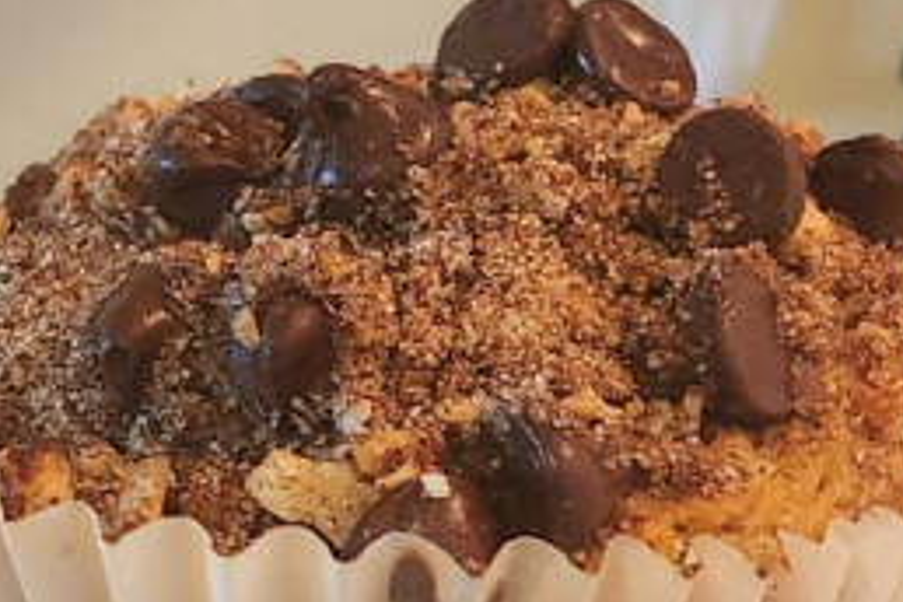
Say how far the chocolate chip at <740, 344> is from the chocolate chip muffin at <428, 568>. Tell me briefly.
approx 2.4 cm
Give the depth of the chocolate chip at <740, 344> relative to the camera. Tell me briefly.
I'd estimate 20.0 cm.
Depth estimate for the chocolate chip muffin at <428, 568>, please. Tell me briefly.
Approximately 19.1 cm.
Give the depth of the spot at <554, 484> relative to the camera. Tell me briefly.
19.3 cm, roughly.
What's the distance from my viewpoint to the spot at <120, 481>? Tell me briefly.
Looks like 20.2 cm.
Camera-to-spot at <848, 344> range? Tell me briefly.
Estimated at 21.0 cm.
